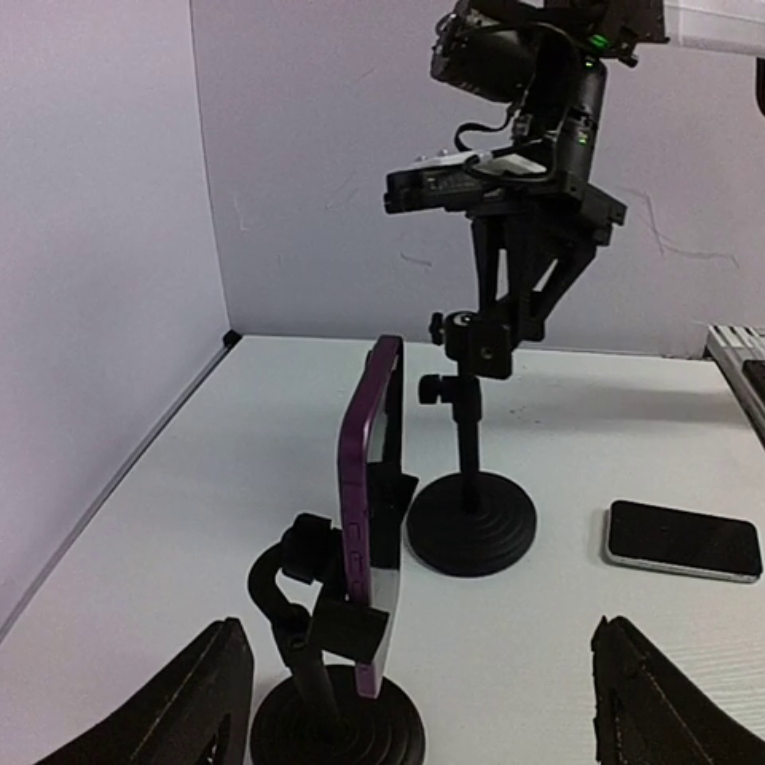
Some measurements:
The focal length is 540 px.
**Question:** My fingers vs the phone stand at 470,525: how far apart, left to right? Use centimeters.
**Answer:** Right 4 cm.

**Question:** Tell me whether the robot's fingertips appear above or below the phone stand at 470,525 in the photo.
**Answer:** Below.

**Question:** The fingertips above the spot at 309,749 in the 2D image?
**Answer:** Yes.

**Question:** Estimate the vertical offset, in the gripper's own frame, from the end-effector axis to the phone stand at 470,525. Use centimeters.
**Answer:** Down 22 cm.

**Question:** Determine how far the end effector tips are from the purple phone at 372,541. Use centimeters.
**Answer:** 7 cm.

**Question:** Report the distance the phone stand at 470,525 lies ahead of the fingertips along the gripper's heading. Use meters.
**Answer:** 0.29 m.

